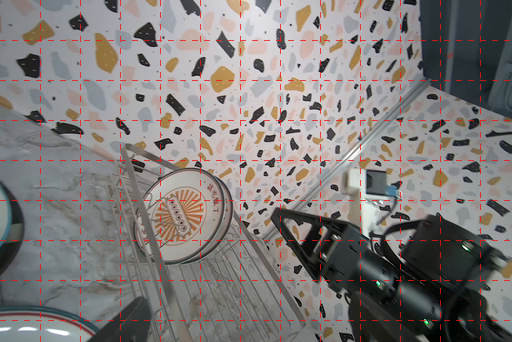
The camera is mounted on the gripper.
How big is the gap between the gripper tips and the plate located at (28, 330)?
About 231 mm straight-line.
